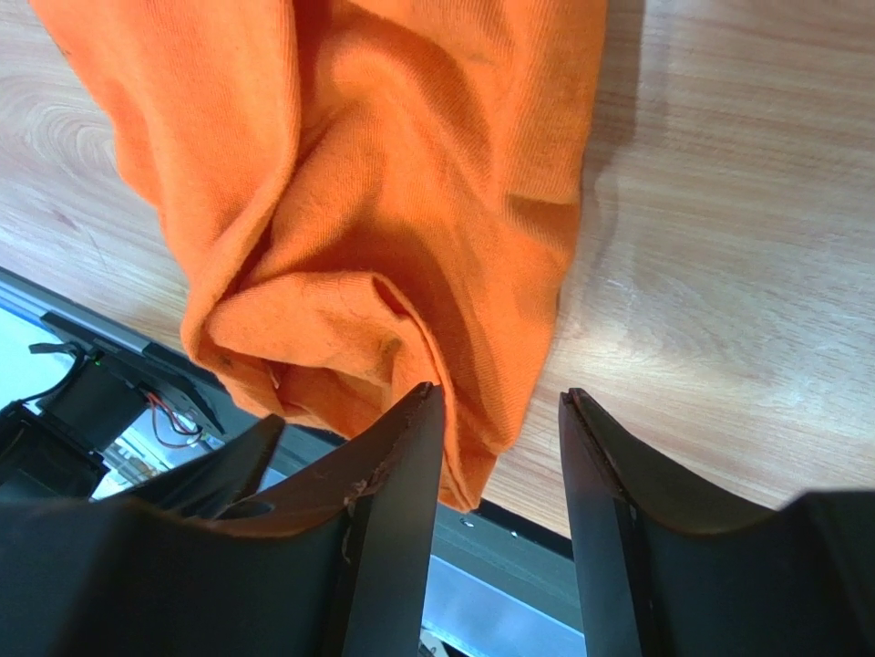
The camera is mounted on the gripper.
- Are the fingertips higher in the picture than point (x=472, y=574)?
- Yes.
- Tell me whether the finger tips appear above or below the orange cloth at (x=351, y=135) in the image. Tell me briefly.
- The finger tips appear below the orange cloth at (x=351, y=135) in the image.
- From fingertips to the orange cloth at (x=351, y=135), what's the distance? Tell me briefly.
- Measured from the fingertips, the orange cloth at (x=351, y=135) is 7.3 cm away.
